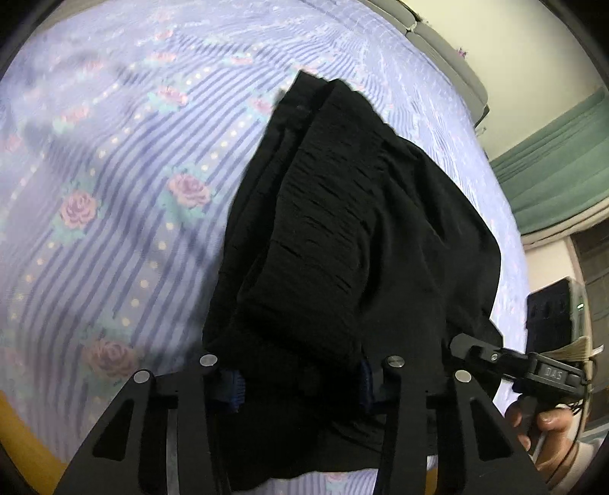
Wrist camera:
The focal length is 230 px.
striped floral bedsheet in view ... Y.
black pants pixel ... column 343, row 236
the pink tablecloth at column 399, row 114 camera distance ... Not found.
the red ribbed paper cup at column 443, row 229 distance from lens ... Can't see any red ribbed paper cup.
